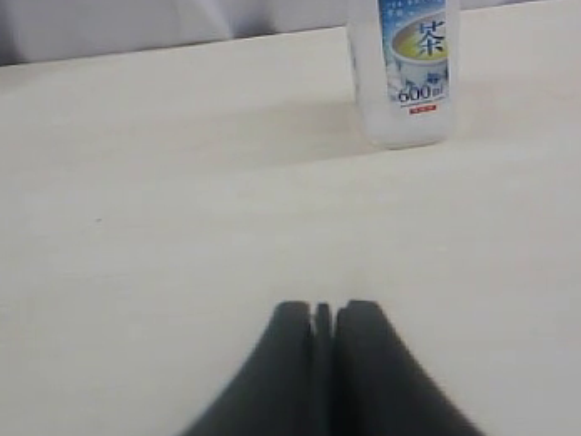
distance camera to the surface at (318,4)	65.9 centimeters
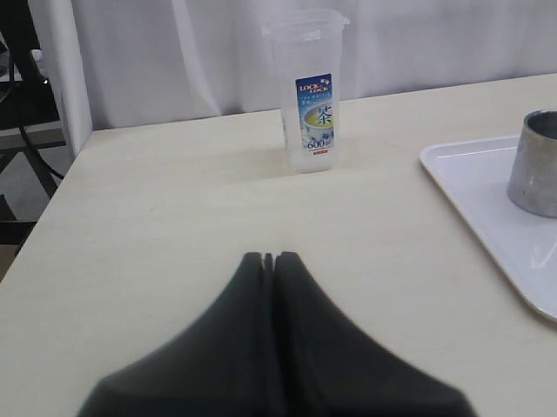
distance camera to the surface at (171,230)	44.2 centimeters
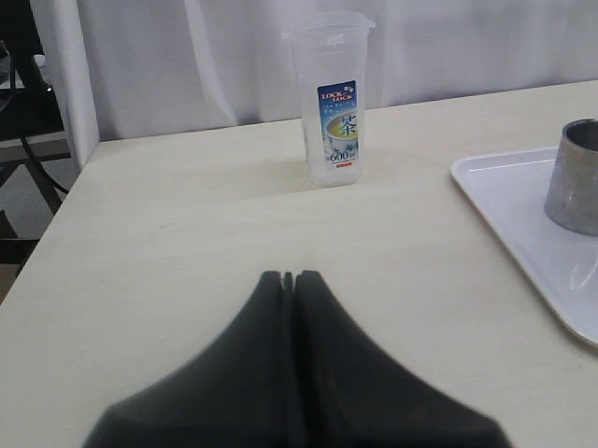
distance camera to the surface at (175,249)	44.4 centimeters
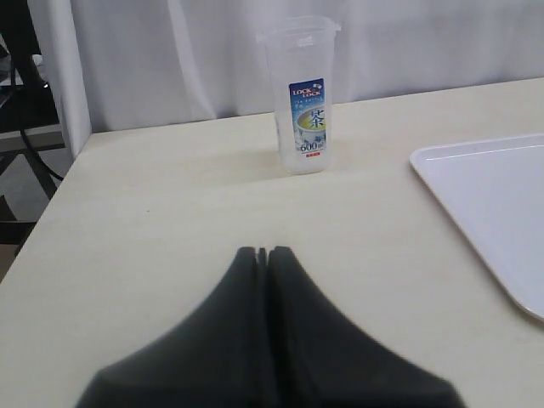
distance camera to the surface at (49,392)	30.0 centimeters
